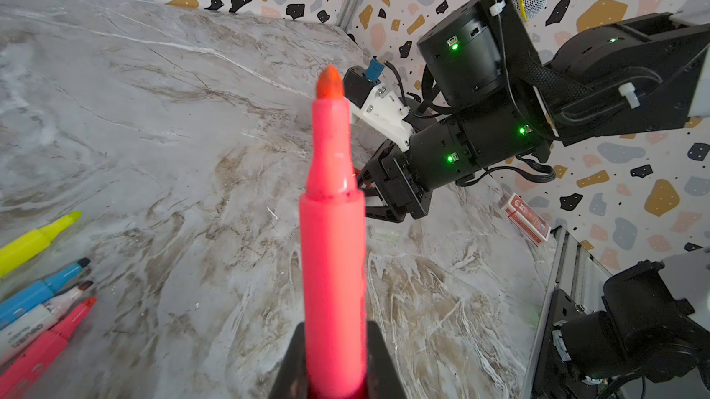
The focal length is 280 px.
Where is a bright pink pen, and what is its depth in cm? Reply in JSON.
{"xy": [331, 202], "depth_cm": 5.8}
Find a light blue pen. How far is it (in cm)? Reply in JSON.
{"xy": [44, 288], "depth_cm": 18.2}
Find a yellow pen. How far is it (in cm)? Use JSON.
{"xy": [21, 252], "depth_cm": 19.0}
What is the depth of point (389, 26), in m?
0.743
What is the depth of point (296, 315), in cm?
25.6
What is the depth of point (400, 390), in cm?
6.5
